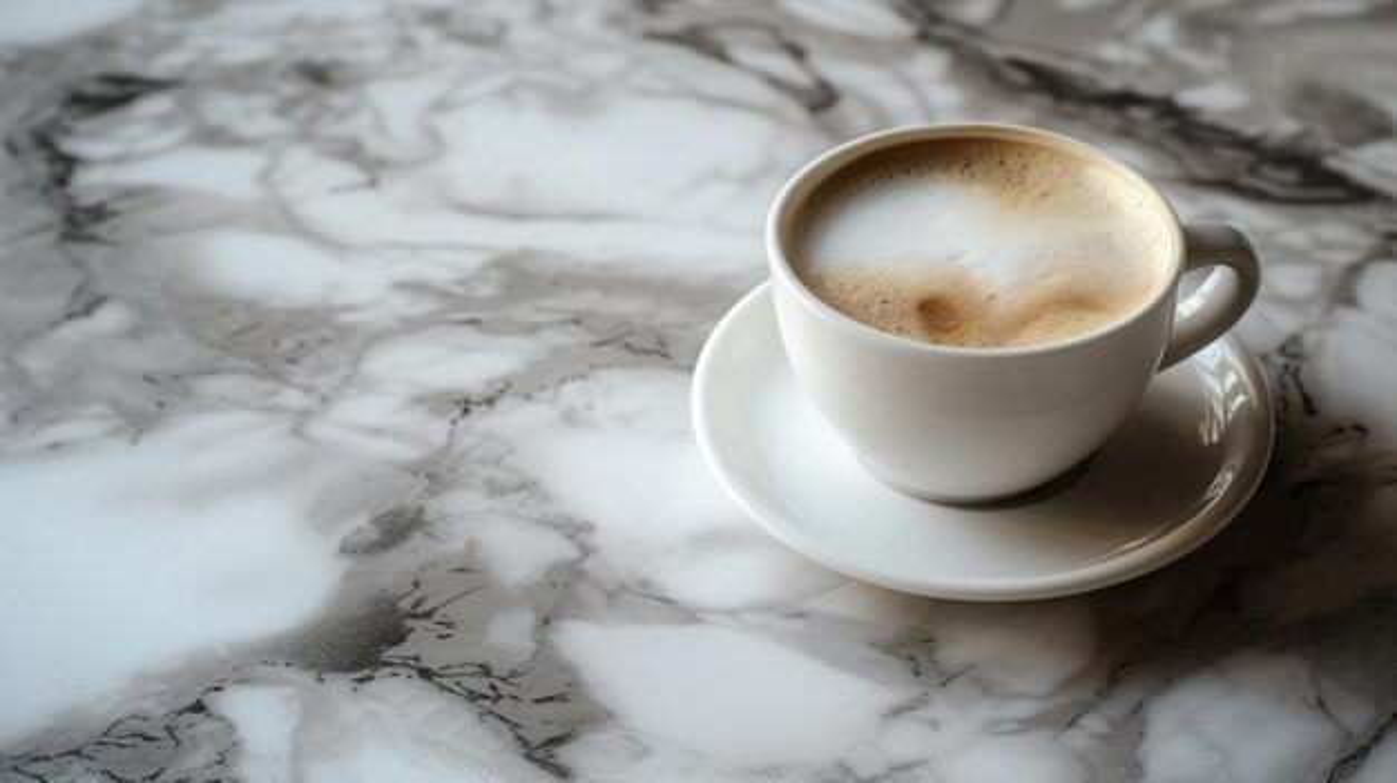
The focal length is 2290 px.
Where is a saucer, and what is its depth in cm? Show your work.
Location: (983, 543)
Endpoints: (706, 458), (1250, 494)
Size in pixels = √((1250 - 706)² + (494 - 458)²) = 545 px
True size ≈ 13.6 cm
Distance from the camera = focal length · true size / size in pixels = 2290 · 13.6 / 545 = 57.1 cm
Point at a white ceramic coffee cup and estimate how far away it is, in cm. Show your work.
Location: (994, 389)
Endpoints: (797, 375), (1239, 317)
Size in pixels = √((1239 - 797)² + (375 - 317)²) = 446 px
True size ≈ 10.6 cm
Distance from the camera = focal length · true size / size in pixels = 2290 · 10.6 / 446 = 54.4 cm
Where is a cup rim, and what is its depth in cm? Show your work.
Location: (958, 132)
Endpoints: (771, 217), (1181, 244)
Size in pixels = √((1181 - 771)² + (244 - 217)²) = 411 px
True size ≈ 10.6 cm
Distance from the camera = focal length · true size / size in pixels = 2290 · 10.6 / 411 = 59.1 cm
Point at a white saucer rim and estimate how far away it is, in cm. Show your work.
Location: (994, 585)
Endpoints: (704, 460), (1230, 523)
Size in pixels = √((1230 - 704)² + (523 - 460)²) = 530 px
True size ≈ 12.5 cm
Distance from the camera = focal length · true size / size in pixels = 2290 · 12.5 / 530 = 54.0 cm
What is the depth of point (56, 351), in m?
0.663
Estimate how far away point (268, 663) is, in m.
0.557
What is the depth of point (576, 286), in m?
0.675
